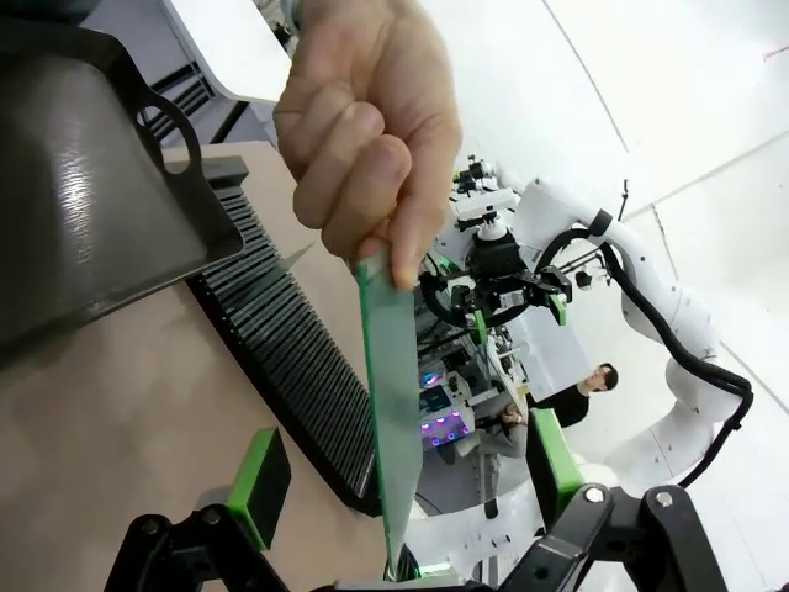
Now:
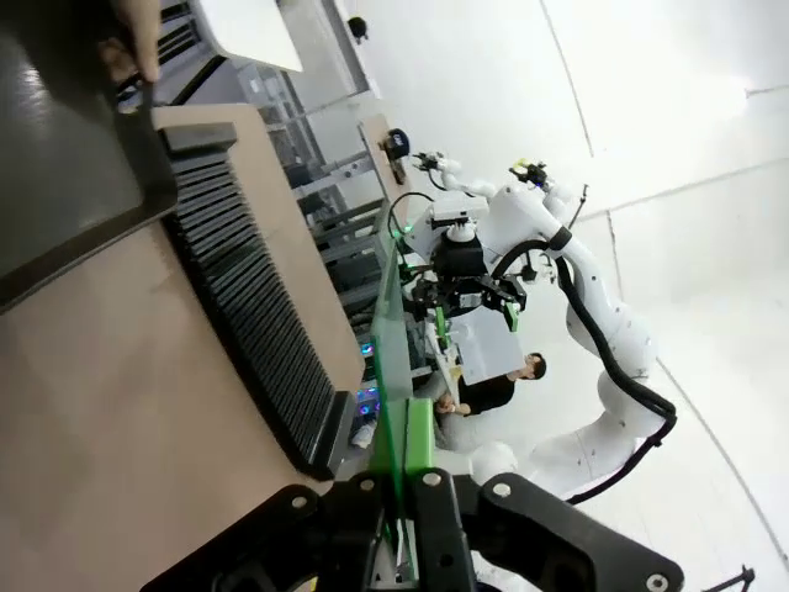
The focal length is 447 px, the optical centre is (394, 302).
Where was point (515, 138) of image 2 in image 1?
[548, 146]
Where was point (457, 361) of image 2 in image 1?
[524, 380]
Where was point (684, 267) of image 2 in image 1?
[738, 247]
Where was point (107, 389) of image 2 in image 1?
[118, 427]
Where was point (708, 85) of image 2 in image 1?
[725, 57]
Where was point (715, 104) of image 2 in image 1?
[736, 74]
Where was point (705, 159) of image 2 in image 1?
[738, 133]
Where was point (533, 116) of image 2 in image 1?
[561, 121]
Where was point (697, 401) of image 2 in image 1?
[771, 383]
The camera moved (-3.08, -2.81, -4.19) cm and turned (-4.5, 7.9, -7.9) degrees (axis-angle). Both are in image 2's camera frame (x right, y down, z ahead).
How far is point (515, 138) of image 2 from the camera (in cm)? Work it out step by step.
In image 1: (548, 146)
Lens distortion: too large to triangulate
Estimated depth ≈ 345.4 cm
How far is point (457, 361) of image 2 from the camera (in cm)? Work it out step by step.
In image 1: (524, 380)
Lens distortion: small
With the camera's turn undone = (524, 380) rotated by (4.5, -7.9, 7.9) degrees = (449, 355)
Disparity in x = 449 - 457 = -8 px, too small to triangulate
Estimated depth ≈ 276.6 cm
